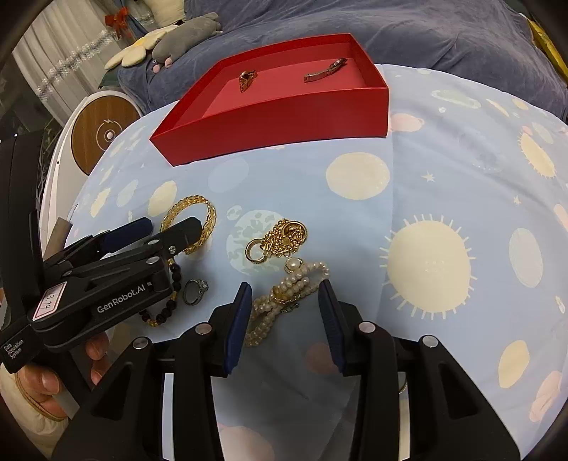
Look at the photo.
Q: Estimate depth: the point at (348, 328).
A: About 78mm from the camera.
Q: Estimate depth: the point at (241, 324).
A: About 90mm from the camera.
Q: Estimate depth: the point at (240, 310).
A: About 93mm from the camera.
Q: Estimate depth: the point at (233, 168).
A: About 198mm from the camera.
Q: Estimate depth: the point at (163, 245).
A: About 121mm from the camera.
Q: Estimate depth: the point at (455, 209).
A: About 121mm from the camera.
